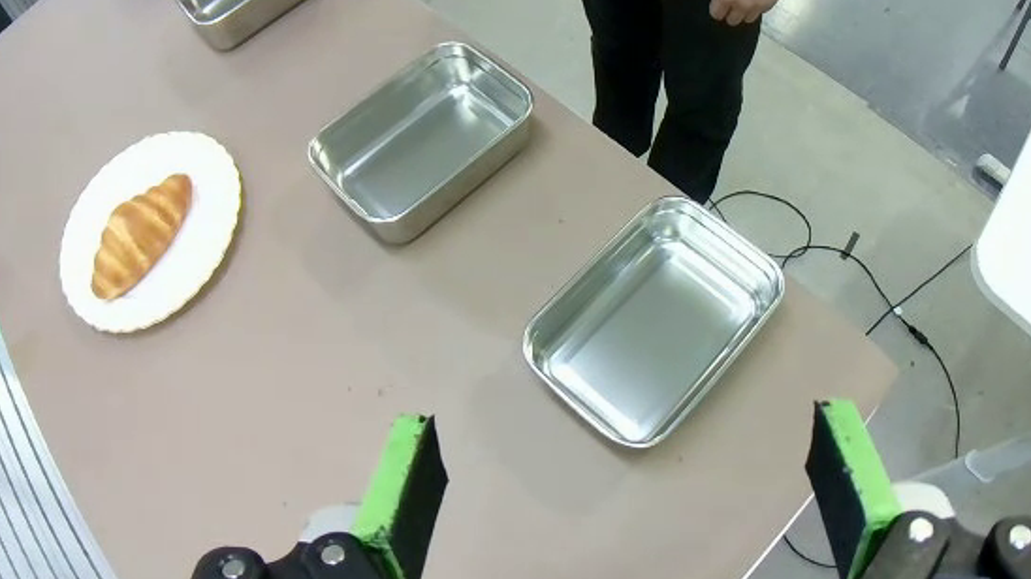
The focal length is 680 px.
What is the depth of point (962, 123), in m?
1.81
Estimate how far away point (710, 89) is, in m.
1.13
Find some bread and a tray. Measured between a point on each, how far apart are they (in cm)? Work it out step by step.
Bread: at (143, 224), depth ≈ 53.6 cm
Tray: at (650, 326), depth ≈ 54.4 cm
Gap in the image plane ≈ 46.9 cm
Depth gap = 54.4 − 53.6 = 0.8 cm
Distance = √(gap in the image plane² + depth gap²) = √(46.9² + 0.8²) = 46.9 cm
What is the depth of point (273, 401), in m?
0.51
